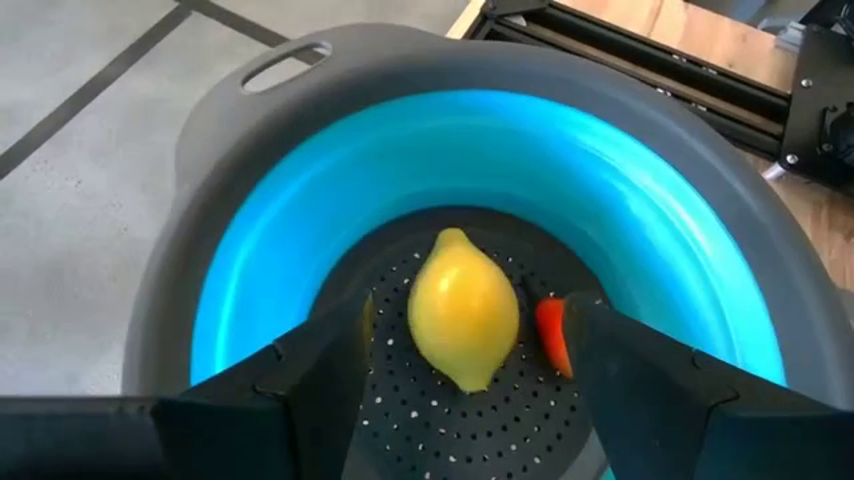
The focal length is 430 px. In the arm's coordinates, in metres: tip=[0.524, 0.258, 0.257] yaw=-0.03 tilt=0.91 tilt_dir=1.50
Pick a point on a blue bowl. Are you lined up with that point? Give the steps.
Blue bowl: pixel (268, 254)
Spot straight below the gripper: (447, 382)
Offset right in the image ≈ -0.066 m
Offset up in the image ≈ 0.037 m
Image right, in the arm's axes = (cos(yaw), sin(yaw)) = (cos(-0.03), sin(-0.03)) = (1.000, -0.030)
Image up, in the arm's axes = (-sin(yaw), cos(yaw)) = (0.030, 1.000)
Move = offset right × image right + offset up × image up = -0.066 × (1.000, -0.030) + 0.037 × (0.030, 1.000) = (-0.065, 0.039) m
Target = tip + move = (0.524, 0.258) + (-0.065, 0.039) = (0.459, 0.297) m
Length of the move = √((-0.065)² + 0.039²) = 0.076 m
Lined up (within 0.02 m)? 0.076 ≥ 0.02, so no
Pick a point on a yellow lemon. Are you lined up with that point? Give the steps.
Yellow lemon: pixel (462, 311)
Spot straight below the gripper: (447, 382)
Offset right in the image ≈ 0.003 m
Offset up in the image ≈ 0.019 m
Image right, in the arm's axes = (cos(yaw), sin(yaw)) = (cos(-0.03), sin(-0.03)) = (1.000, -0.030)
Image up, in the arm's axes = (-sin(yaw), cos(yaw)) = (0.030, 1.000)
Move = offset right × image right + offset up × image up = 0.003 × (1.000, -0.030) + 0.019 × (0.030, 1.000) = (0.004, 0.019) m
Target = tip + move = (0.524, 0.258) + (0.004, 0.019) = (0.528, 0.277) m
Length of the move = √(0.004² + 0.019²) = 0.019 m
Lined up (within 0.02 m)? 0.019 < 0.02, so yes
